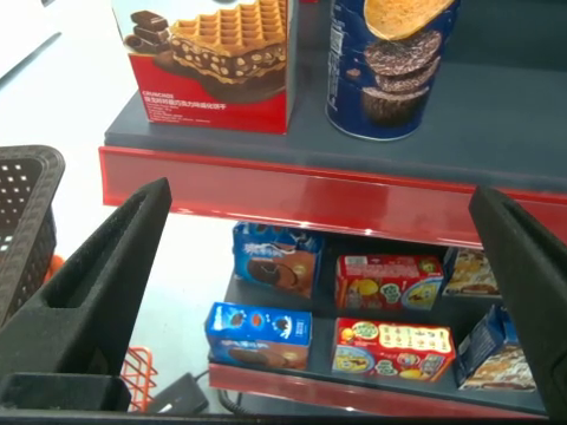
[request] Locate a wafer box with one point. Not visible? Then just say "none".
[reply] [212, 59]
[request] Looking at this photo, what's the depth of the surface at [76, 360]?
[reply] 72 millimeters
